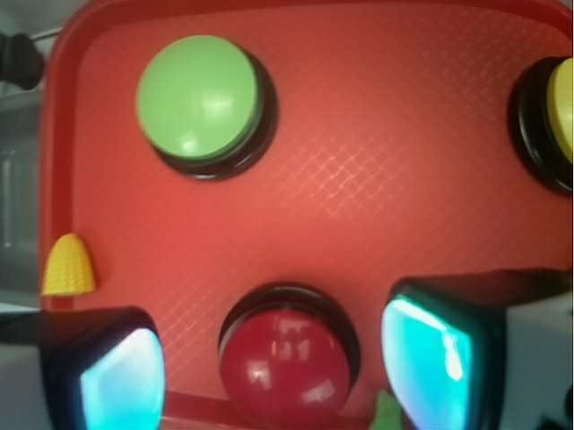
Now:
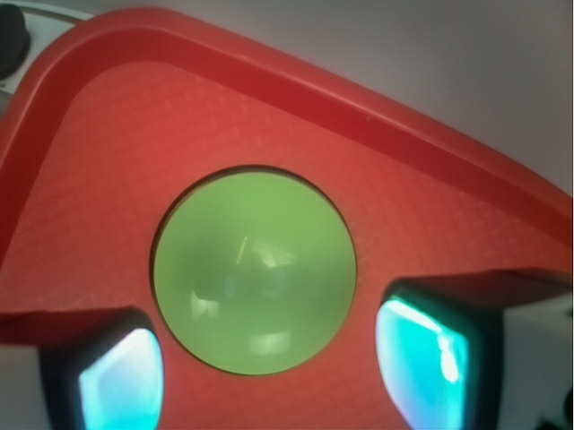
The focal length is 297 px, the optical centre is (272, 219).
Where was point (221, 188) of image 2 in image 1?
[159, 59]
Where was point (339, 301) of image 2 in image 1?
[248, 89]
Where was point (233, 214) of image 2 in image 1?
[169, 68]
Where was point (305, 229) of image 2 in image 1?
[212, 58]
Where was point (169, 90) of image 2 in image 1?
[128, 39]
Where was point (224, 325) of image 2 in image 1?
[185, 130]
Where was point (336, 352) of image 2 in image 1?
[290, 150]
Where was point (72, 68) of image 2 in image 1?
[70, 52]
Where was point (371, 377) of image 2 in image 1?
[323, 159]
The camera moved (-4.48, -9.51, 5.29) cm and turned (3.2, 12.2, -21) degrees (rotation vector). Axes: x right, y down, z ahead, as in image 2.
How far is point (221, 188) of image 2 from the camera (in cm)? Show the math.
Match in image 1: (159, 59)
Lens distortion: too large to triangulate
Depth ≈ 10.2 cm
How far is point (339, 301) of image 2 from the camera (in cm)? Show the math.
Match in image 1: (248, 89)
Lens distortion: small
Corrected for the turn = (248, 89) rotated by (-3.2, -12.2, 21) degrees = (231, 94)
Parallax in y = 94 - 301 = -207 px
Pixels from centre = 94 - 219 = -125 px
Depth = (focal length × move down - pixels from centre × move ahead) / parallax = (297 × (-9.51) - (-125) × 5.29) / (-207) = (-2824.47 - (-661.25)) / (-207) = -2163.22 / (-207) = 10.5 cm
